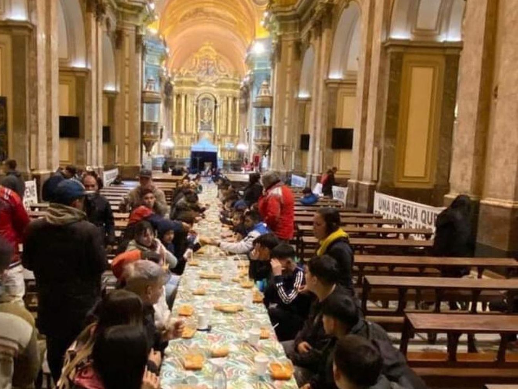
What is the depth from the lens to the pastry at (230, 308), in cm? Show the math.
Edge pixels: (214, 308), (243, 308)
True size across the view: about 21.0 cm
Apparent size = 243 - 214 = 29 px
Focal length: about 500 px
Distance = focal length * true size / apparent size = 500 * 21.0 / 29 = 362.1 cm
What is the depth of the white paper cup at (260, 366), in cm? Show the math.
Edge pixels: (261, 354), (261, 376)
True size across the view: about 11.4 cm
Apparent size = 376 - 354 = 22 px
Distance = focal length * true size / apparent size = 500 * 11.4 / 22 = 259.1 cm
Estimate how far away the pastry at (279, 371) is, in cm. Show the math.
Edge pixels: (269, 370), (293, 370)
True size across the view: about 12.3 cm
Apparent size = 293 - 269 = 24 px
Distance = focal length * true size / apparent size = 500 * 12.3 / 24 = 256.2 cm
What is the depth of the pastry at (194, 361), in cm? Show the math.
Edge pixels: (182, 361), (204, 361)
True size across the view: about 11.7 cm
Apparent size = 204 - 182 = 22 px
Distance = focal length * true size / apparent size = 500 * 11.7 / 22 = 265.9 cm
